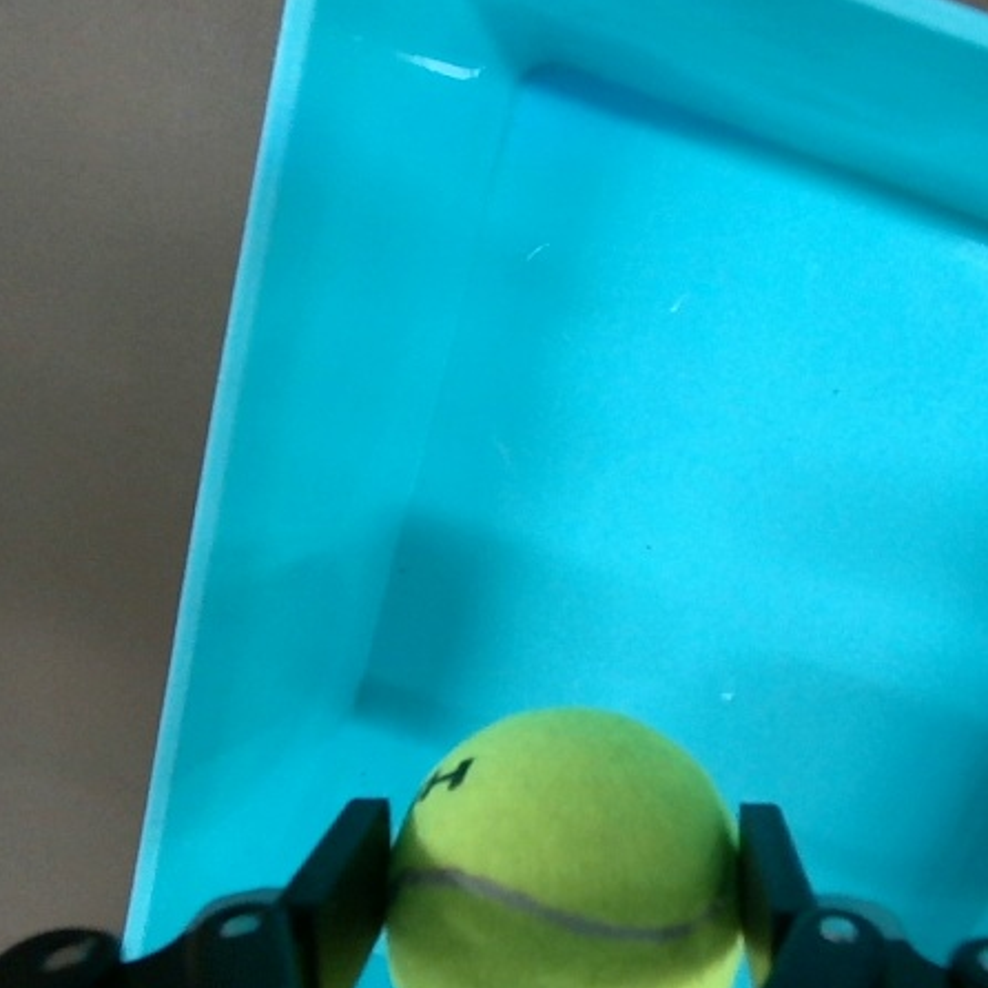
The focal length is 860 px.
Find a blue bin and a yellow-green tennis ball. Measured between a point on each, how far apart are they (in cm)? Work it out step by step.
Blue bin: at (800, 382), depth ≈ 23.4 cm
Yellow-green tennis ball: at (563, 909), depth ≈ 11.6 cm
Gap in the image plane ≈ 10.8 cm
Depth gap = 23.4 - 11.6 = 11.8 cm
Distance = √(gap in the image plane² + depth gap²) = √(10.8² + 11.8²) = 16.0 cm
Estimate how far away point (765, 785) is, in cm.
27.3
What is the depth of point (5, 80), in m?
0.226
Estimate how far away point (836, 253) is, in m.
0.224
